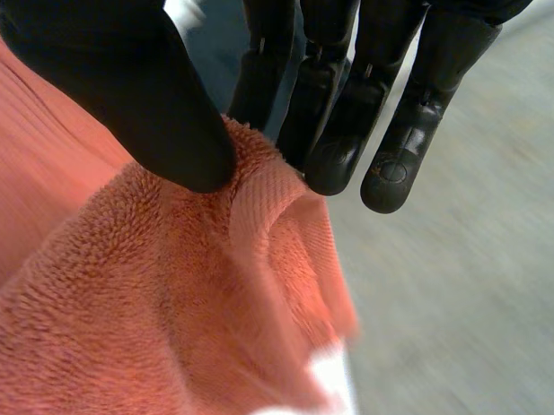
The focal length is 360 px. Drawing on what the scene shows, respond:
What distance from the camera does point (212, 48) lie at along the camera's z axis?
48.1cm

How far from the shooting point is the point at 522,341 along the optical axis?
0.492 m

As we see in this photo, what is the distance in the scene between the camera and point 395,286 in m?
0.616

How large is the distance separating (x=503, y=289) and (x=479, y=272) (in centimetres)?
3.9

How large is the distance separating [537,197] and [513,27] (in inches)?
16.32

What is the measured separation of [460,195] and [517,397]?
31.9 cm

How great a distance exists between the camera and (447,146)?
0.690 meters

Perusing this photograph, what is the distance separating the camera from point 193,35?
0.484 meters

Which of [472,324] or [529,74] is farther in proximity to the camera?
[529,74]

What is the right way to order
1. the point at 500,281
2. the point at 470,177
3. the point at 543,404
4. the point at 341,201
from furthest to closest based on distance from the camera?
the point at 341,201 → the point at 470,177 → the point at 500,281 → the point at 543,404

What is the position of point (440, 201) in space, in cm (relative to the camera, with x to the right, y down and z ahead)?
(29.9, -1.2, 64.5)

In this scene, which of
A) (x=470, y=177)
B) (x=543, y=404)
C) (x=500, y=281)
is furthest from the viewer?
(x=470, y=177)

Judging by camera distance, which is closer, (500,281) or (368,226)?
(500,281)

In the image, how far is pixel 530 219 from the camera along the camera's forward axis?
0.557 m

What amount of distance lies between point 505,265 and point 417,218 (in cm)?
16.0

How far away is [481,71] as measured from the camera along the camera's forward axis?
2.392 feet

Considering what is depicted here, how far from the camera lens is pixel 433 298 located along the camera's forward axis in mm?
577

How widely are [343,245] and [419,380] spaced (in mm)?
267

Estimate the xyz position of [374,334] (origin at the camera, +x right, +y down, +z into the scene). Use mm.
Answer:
(165, 214, 596)

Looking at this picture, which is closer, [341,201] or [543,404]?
[543,404]

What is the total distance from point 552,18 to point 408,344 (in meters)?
0.705

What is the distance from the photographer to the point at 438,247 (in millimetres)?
610

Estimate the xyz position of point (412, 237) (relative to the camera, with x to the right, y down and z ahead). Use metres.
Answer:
(0.246, 0.054, 0.642)
